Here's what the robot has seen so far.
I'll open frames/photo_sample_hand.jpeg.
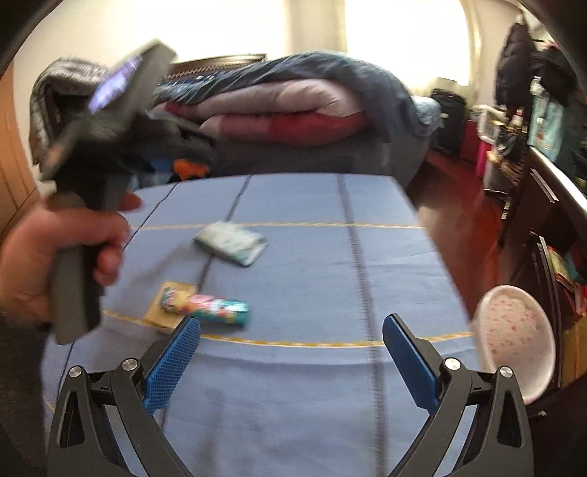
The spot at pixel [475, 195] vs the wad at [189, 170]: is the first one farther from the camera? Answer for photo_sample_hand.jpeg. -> yes
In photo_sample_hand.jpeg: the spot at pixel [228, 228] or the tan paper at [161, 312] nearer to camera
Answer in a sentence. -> Between the spot at pixel [228, 228] and the tan paper at [161, 312], the one that comes first in depth is the tan paper at [161, 312].
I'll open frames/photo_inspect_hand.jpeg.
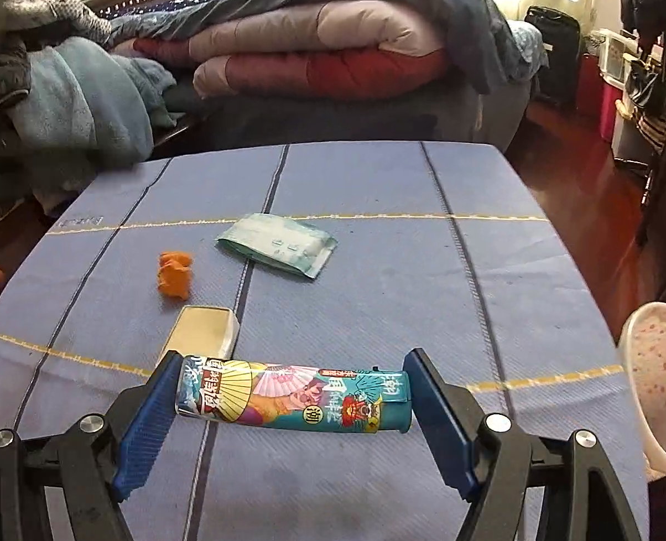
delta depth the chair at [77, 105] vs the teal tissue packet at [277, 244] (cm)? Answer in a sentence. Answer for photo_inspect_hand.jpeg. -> Along the depth axis, the chair at [77, 105] lies beyond the teal tissue packet at [277, 244] by 18.4 centimetres.
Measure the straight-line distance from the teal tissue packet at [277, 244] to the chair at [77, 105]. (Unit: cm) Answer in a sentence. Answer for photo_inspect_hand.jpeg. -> As the crow flies, the teal tissue packet at [277, 244] to the chair at [77, 105] is 53.6 centimetres.
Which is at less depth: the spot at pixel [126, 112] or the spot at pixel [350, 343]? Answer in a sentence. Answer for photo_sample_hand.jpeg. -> For the spot at pixel [126, 112] versus the spot at pixel [350, 343], closer to the camera is the spot at pixel [126, 112].
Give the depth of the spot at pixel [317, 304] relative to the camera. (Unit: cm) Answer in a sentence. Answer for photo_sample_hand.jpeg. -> By my estimate, the spot at pixel [317, 304] is 19.6 centimetres from the camera.
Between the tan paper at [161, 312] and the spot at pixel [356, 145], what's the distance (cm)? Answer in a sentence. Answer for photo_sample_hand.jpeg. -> The tan paper at [161, 312] and the spot at pixel [356, 145] are 48.3 centimetres apart.
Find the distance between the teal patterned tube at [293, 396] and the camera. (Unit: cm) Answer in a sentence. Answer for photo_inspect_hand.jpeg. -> The teal patterned tube at [293, 396] sits 9.9 centimetres from the camera.
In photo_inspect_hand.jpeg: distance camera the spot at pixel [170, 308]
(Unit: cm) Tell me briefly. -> The depth of the spot at pixel [170, 308] is 22.7 centimetres.
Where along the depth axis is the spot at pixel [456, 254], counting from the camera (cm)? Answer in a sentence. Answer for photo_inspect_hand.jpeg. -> The distance between the lens and the spot at pixel [456, 254] is 24.9 centimetres.
